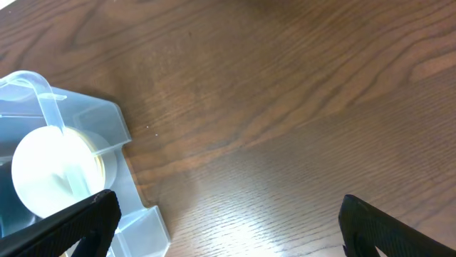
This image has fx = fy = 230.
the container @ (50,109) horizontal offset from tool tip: 6.4 in to the left
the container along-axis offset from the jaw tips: 4.9 in
